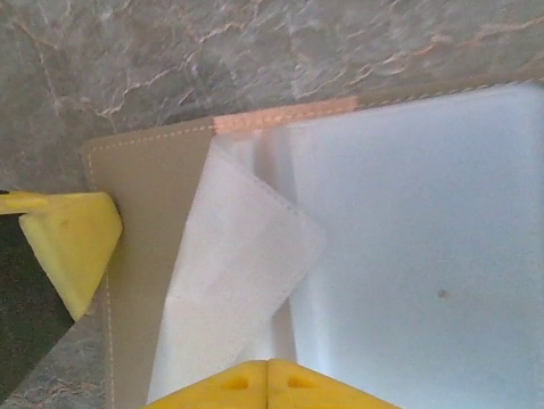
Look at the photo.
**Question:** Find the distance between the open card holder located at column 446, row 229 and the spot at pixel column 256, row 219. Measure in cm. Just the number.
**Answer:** 5.2

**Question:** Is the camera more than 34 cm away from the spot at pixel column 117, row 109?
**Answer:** no

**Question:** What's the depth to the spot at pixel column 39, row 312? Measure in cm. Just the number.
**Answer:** 12.2

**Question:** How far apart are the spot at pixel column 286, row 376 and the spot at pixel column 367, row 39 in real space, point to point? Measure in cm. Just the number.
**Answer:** 8.3

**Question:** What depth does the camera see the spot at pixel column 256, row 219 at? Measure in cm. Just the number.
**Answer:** 13.2

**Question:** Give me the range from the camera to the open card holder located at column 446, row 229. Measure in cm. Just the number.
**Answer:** 11.1

